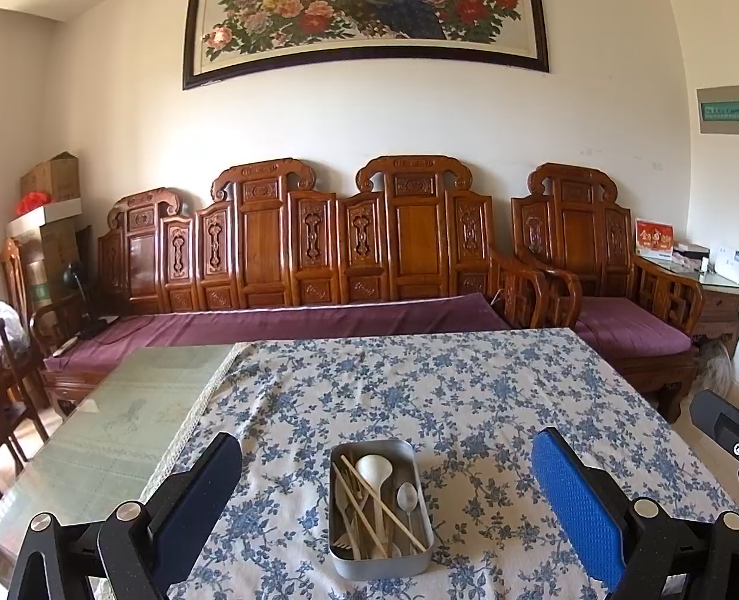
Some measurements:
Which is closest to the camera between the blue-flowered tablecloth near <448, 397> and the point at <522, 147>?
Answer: the blue-flowered tablecloth near <448, 397>
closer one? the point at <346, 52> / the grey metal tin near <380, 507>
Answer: the grey metal tin near <380, 507>
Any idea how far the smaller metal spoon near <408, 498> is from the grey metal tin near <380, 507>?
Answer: 0.043 m
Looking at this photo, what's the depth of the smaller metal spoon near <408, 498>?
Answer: 0.452 m
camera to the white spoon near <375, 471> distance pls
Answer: 0.472 m
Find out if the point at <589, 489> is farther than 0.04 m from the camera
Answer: yep
